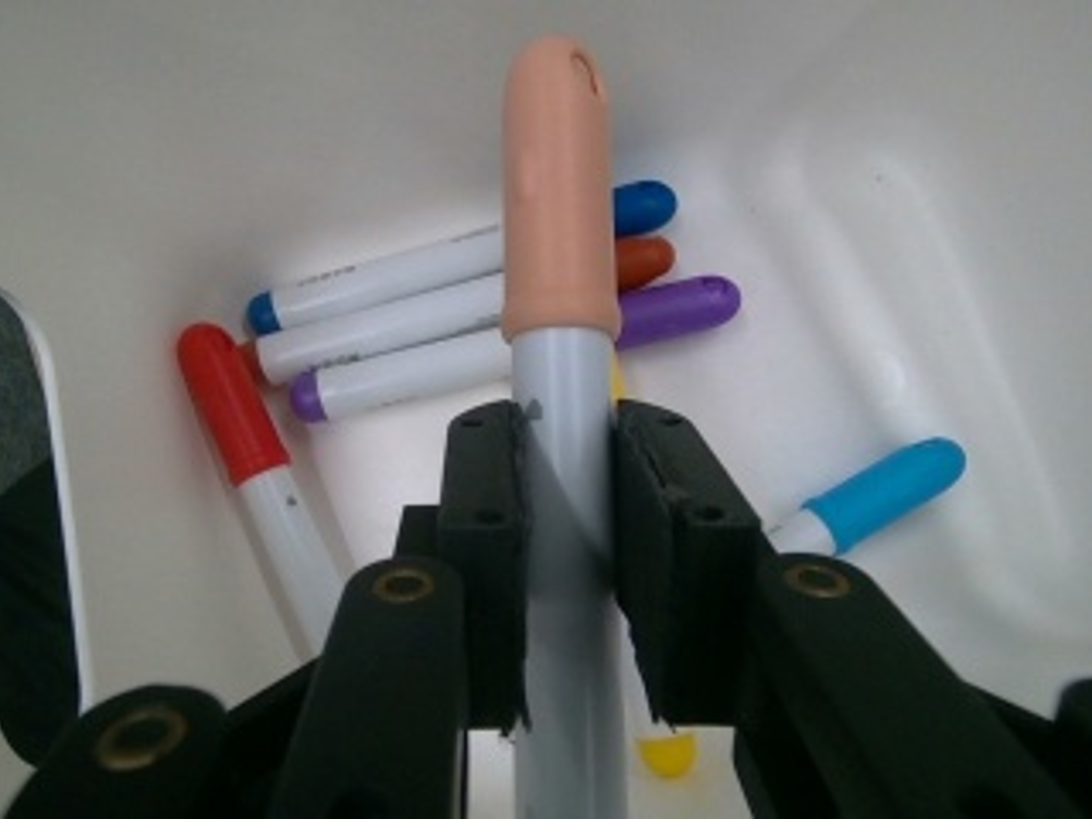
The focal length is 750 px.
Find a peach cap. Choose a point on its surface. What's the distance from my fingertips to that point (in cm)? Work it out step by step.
Where the fingertips would meet: pixel (559, 453), depth ≈ 11.2 cm
Peach cap: pixel (561, 257), depth ≈ 10.4 cm
Forward = object depth - fingertip depth = 10.4 - 11.2 = -0.8 cm
Right of the fingertips ≈ 0.0 cm
Down from the fingertips ≈ -2.8 cm
Distance = sqrt(forward^2 + right^2 + down^2) = sqrt((-0.8)^2 + 0.0^2 + (-2.8)^2) = 2.9 cm
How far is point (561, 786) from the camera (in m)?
0.09
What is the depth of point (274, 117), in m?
0.17
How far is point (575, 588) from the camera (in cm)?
9.4
